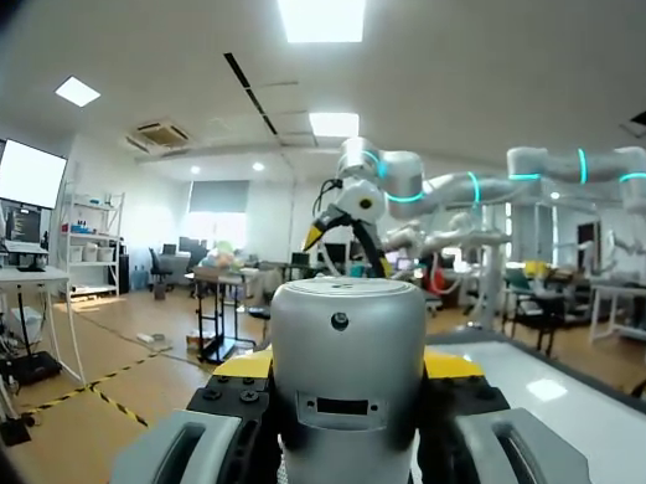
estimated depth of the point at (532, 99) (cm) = 175
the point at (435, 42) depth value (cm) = 148
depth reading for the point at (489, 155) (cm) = 330
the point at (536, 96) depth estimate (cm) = 167
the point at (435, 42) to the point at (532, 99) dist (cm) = 129
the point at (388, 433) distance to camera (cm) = 7
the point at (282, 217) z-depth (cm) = 513
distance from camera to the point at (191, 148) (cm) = 397
